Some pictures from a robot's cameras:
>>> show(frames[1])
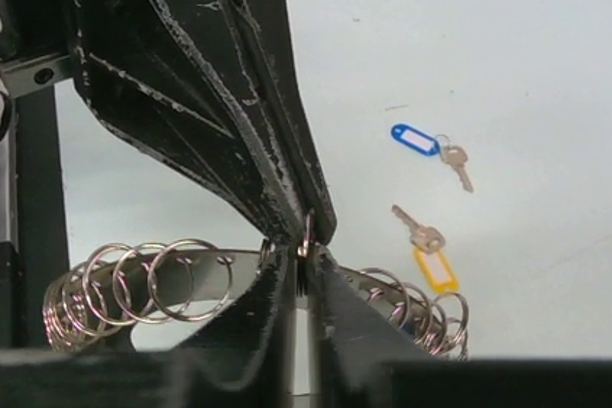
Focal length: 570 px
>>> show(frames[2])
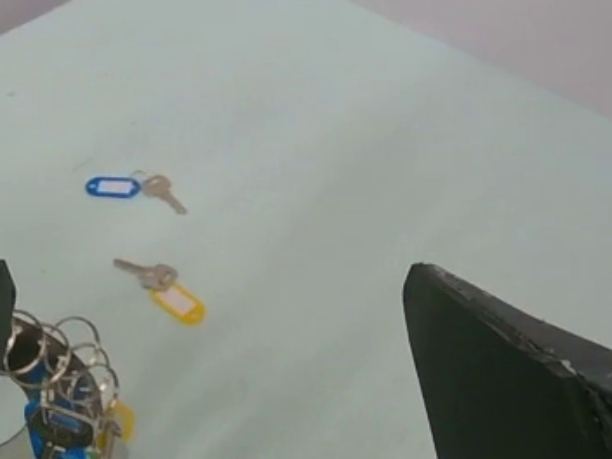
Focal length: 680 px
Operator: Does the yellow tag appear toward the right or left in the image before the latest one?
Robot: right
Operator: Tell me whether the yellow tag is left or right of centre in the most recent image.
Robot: left
